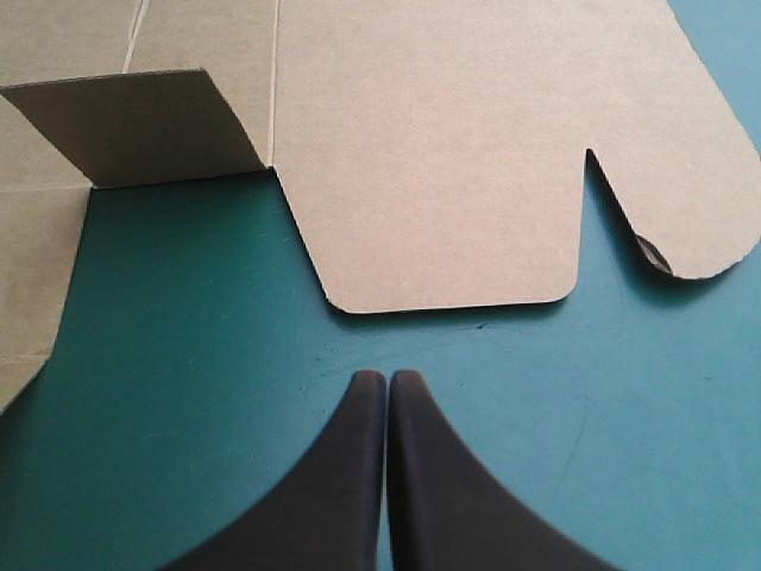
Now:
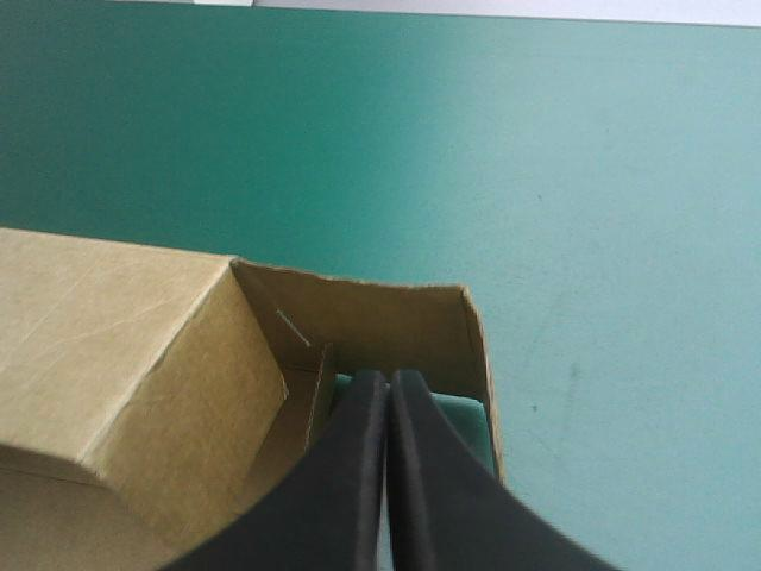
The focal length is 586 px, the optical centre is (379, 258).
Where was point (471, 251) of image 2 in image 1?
out of view
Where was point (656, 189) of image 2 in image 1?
out of view
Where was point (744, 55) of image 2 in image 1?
out of view
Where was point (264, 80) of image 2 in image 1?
out of view
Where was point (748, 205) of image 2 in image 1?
out of view
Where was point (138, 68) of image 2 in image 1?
out of view
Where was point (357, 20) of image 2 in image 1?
out of view
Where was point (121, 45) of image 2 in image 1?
out of view
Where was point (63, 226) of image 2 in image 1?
out of view
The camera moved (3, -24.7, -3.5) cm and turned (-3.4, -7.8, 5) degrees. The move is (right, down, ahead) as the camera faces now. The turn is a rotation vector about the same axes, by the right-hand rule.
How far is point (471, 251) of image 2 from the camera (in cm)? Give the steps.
Same point in image 1: out of view, so can't triangulate
Depth by eye ≈ 45.6 cm
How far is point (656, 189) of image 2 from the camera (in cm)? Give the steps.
Same point in image 1: out of view, so can't triangulate
Depth by eye ≈ 46.3 cm
